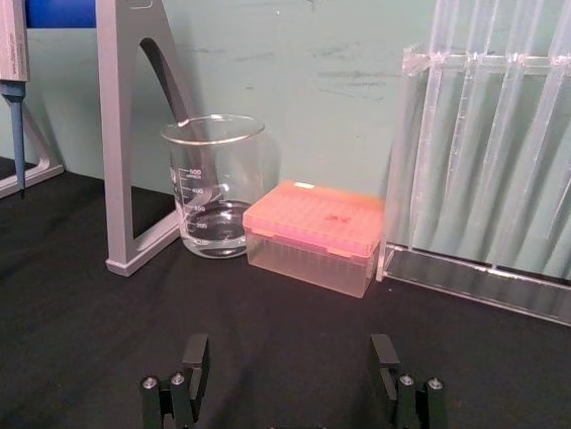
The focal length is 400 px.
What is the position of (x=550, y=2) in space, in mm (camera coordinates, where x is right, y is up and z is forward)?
(178, 143, 275)

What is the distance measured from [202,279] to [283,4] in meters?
0.25

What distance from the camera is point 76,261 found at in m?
0.38

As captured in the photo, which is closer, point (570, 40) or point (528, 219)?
point (570, 40)

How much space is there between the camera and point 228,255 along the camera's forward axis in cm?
38.0

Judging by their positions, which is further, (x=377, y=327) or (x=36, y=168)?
(x=36, y=168)

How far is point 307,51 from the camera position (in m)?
0.36

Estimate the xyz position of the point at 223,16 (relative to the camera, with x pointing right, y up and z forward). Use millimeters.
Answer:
(-59, 190, 380)

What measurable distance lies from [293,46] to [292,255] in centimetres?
19.0

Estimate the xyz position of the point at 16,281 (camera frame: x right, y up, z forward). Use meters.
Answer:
(-0.245, -0.061, 0.350)

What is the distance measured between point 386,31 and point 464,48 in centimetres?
6.1

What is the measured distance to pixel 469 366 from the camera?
26.6 centimetres

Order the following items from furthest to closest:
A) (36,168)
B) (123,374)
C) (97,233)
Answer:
(36,168), (97,233), (123,374)

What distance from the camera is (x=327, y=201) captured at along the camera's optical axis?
37.0cm

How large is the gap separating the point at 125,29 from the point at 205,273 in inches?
8.36

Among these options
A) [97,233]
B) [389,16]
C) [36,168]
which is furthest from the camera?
[36,168]

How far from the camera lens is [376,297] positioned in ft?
1.08

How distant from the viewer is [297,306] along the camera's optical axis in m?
0.32

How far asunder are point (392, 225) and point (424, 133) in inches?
3.23

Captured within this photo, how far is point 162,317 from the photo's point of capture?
12.23 inches

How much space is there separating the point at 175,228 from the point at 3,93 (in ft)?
0.63

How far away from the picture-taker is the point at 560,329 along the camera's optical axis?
0.29m

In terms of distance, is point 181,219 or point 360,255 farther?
point 181,219
